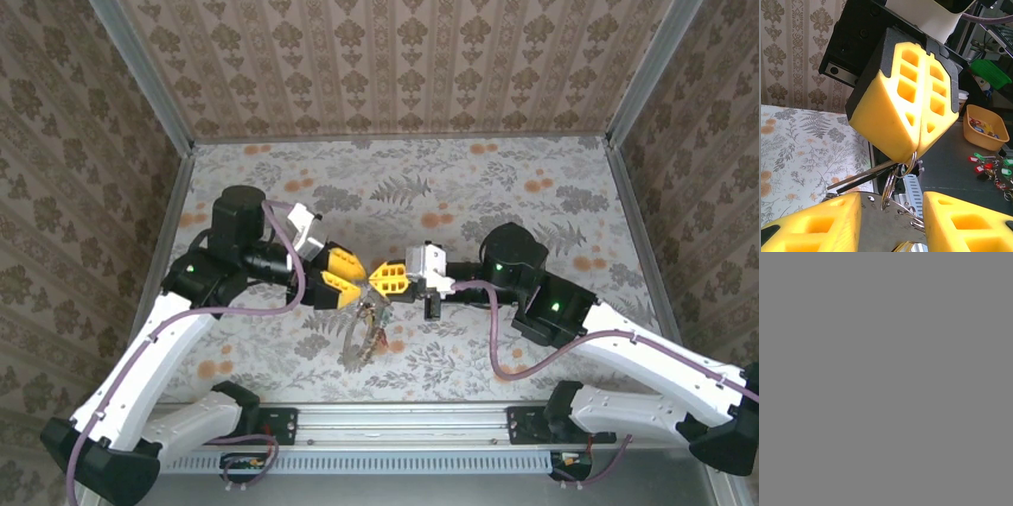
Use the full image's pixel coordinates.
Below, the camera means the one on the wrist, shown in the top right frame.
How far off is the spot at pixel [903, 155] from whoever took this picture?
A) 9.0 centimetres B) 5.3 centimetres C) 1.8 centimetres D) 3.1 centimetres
A
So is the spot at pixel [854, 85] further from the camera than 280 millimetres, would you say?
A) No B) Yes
A
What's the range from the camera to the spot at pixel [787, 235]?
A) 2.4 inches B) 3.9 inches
A
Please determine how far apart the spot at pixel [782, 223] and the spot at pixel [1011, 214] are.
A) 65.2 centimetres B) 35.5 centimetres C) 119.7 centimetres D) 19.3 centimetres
A
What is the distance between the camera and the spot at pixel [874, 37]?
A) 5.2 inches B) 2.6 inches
A
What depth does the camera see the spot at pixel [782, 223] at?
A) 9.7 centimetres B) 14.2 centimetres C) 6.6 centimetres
C
